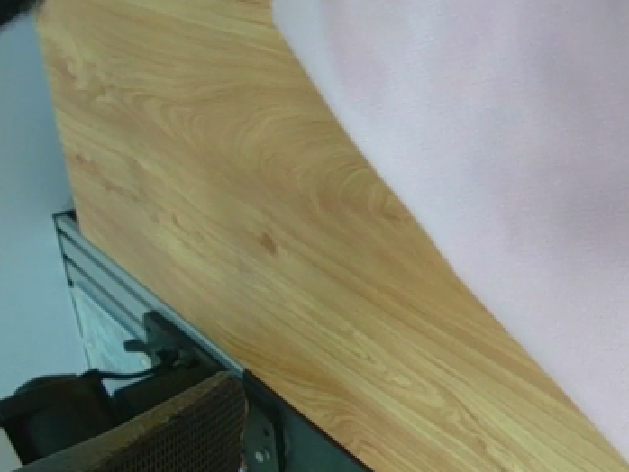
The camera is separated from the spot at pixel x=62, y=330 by 0.883 m.
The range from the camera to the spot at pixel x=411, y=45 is 0.262 m.
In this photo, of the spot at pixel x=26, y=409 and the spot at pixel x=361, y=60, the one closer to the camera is the spot at pixel x=361, y=60.
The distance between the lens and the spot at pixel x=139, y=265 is 0.690 m.
